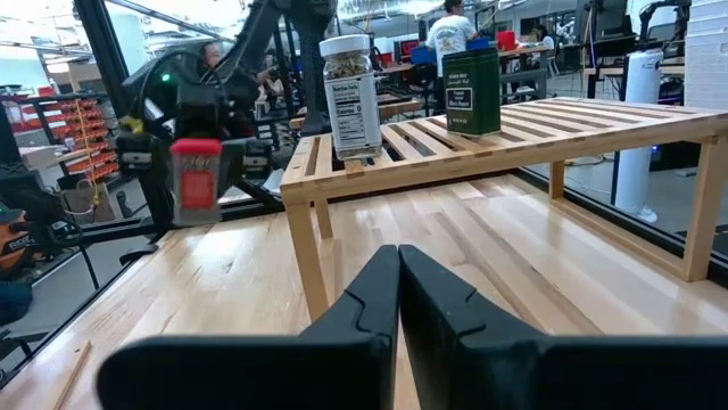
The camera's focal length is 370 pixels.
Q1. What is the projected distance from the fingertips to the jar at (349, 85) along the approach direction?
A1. 10.5 inches

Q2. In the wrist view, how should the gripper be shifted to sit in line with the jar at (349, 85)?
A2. 0.9 inches to the left, 1.5 inches up

